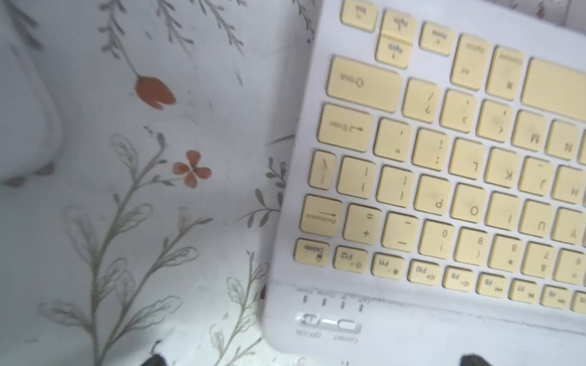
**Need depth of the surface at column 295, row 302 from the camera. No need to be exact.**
~0.11 metres

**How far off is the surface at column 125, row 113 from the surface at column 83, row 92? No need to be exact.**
~0.01 metres

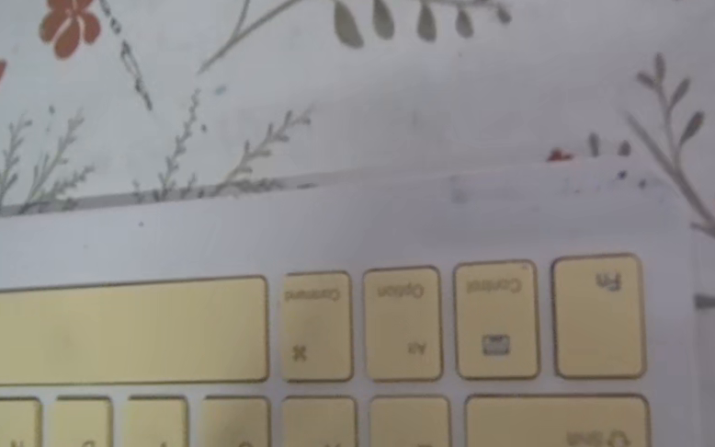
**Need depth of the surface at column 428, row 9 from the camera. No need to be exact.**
~0.12 metres

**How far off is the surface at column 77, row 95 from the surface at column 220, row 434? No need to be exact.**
~0.08 metres

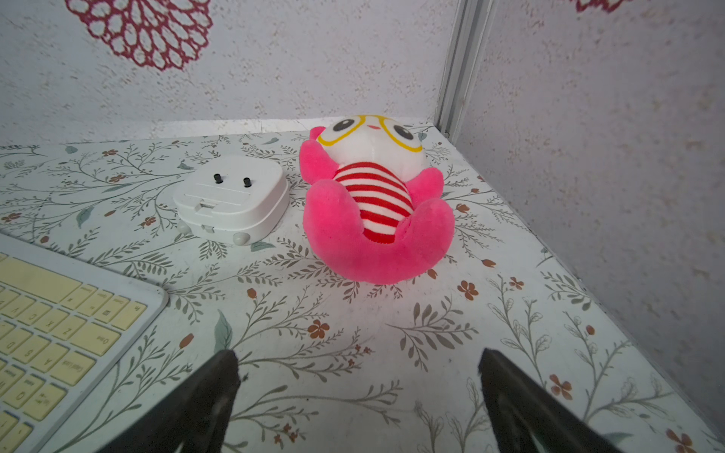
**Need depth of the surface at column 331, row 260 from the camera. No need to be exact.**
~0.18 metres

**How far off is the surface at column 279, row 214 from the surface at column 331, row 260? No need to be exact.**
~0.11 metres

